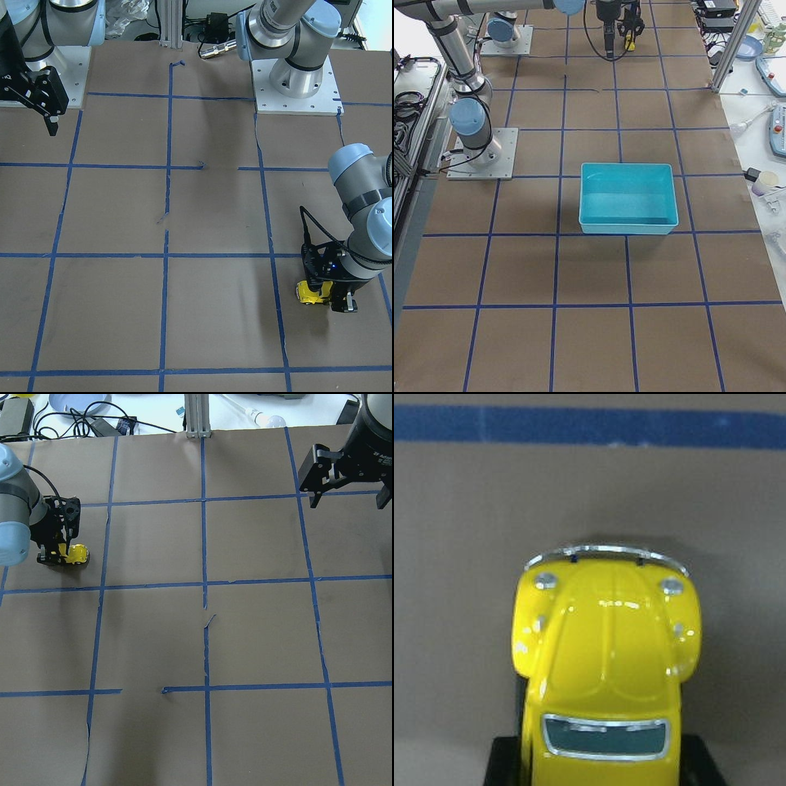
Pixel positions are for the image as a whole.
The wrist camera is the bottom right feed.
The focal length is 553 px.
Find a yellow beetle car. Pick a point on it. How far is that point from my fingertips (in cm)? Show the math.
Where the fingertips would meet: at (595, 769), depth ≈ 16.0 cm
Yellow beetle car: at (606, 677), depth ≈ 12.6 cm
Forward = object depth − fingertip depth = 12.6 − 16.0 = -3.4 cm
Right of the fingertips ≈ 0.0 cm
Down from the fingertips ≈ -3.3 cm
Straight-line distance = √(forward² + right² + down²) = √((-3.4)² + 0.0² + (-3.3)²) = 4.7 cm
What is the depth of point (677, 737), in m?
0.13
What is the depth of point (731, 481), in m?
0.15
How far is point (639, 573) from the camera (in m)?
0.13
